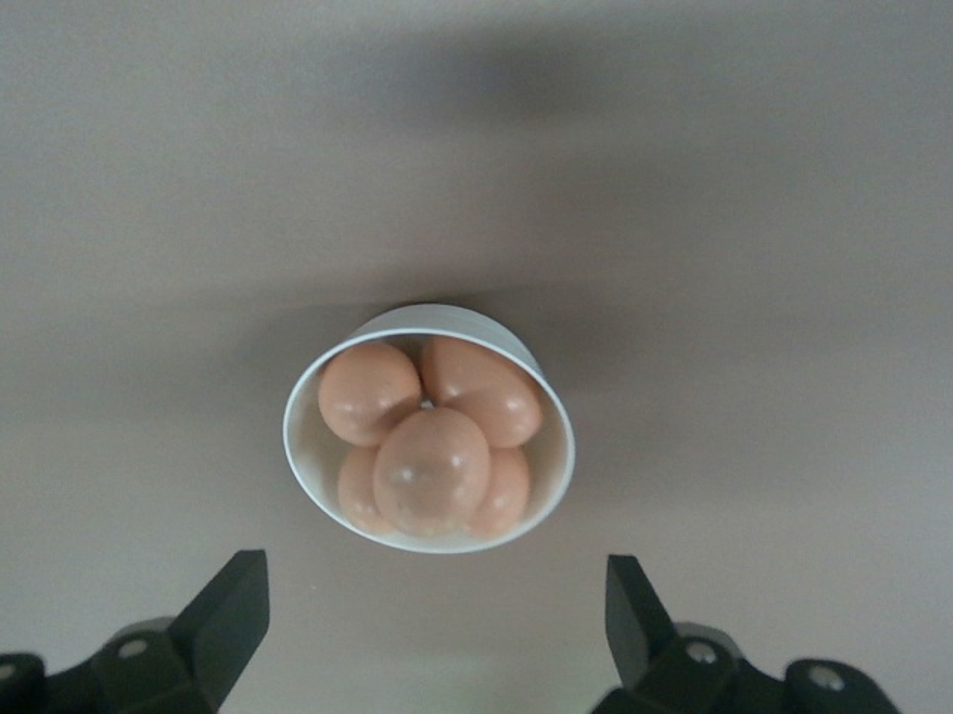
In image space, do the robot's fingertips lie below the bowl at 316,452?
yes
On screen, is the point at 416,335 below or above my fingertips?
above
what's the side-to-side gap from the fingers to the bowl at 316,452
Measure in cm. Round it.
left 6 centimeters
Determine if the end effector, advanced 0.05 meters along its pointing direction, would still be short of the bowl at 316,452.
yes
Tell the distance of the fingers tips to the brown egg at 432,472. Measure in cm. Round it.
5 centimeters
